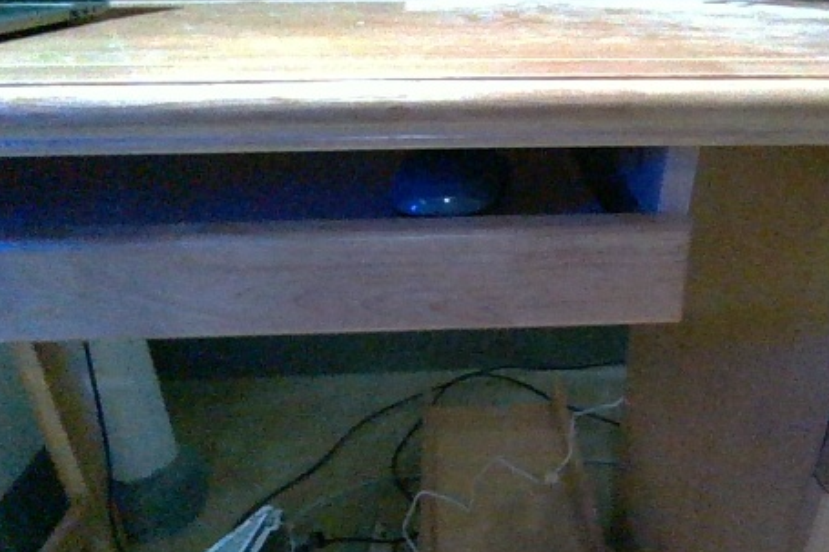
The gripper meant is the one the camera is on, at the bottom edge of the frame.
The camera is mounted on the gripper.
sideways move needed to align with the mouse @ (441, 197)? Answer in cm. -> 4.2 centimetres to the left, approximately.
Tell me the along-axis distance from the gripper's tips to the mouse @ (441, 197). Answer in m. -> About 0.239 metres, forward only.
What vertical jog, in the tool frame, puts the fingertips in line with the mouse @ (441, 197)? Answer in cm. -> It's 2.3 centimetres down in the gripper's frame.
